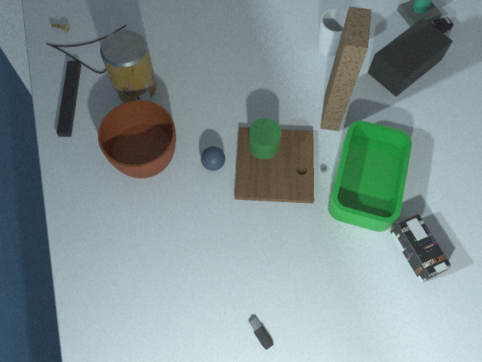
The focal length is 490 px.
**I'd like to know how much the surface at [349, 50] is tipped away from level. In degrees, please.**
90

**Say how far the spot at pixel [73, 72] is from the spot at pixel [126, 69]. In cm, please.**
16

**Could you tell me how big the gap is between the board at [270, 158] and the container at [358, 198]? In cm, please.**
2

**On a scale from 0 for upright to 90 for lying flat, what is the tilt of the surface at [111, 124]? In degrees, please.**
6

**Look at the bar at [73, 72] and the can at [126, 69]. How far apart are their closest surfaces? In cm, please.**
6

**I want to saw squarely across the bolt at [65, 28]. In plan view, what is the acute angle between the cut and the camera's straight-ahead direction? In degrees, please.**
15

